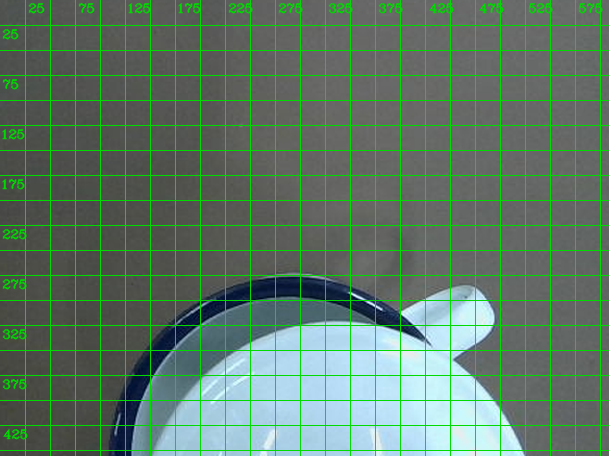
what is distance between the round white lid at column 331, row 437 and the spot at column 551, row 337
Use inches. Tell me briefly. About 6.7 inches, straight-line.
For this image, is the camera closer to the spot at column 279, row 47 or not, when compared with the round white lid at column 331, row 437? no
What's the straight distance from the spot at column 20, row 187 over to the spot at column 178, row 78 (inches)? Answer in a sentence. My estimate is 3.5 inches.
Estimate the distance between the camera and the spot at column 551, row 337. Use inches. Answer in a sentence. The spot at column 551, row 337 sits about 11.9 inches away.
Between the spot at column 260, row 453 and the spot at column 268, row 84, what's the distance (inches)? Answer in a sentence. They're about 7.1 inches apart.
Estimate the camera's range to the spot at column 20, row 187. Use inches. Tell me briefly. 11.8 inches or so.
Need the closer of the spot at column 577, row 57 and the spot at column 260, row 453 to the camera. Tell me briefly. Looks like the spot at column 260, row 453.
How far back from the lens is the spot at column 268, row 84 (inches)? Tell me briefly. Somewhere near 11.8 inches.
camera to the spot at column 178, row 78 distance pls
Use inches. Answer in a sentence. It's 11.8 inches away.
